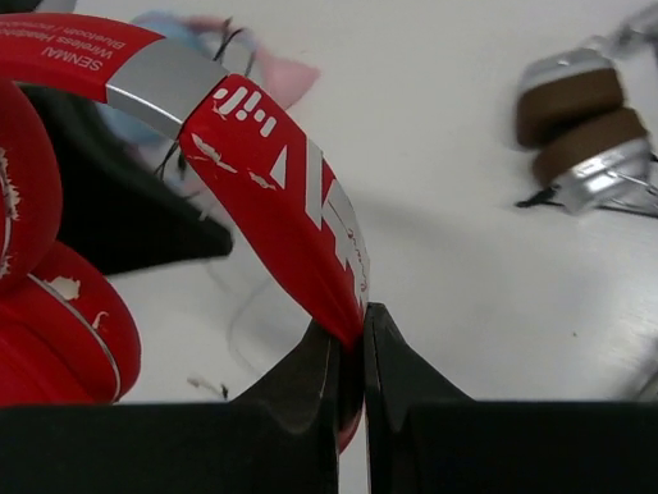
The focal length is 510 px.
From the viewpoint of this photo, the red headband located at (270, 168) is 9.2 cm away.
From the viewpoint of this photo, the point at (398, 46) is 45.1 cm away.
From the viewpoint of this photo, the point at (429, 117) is 43.0 cm away.
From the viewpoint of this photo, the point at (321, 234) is 10.0 cm away.
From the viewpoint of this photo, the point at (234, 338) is 49.7 cm away.
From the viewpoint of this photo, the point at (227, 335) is 50.1 cm away.
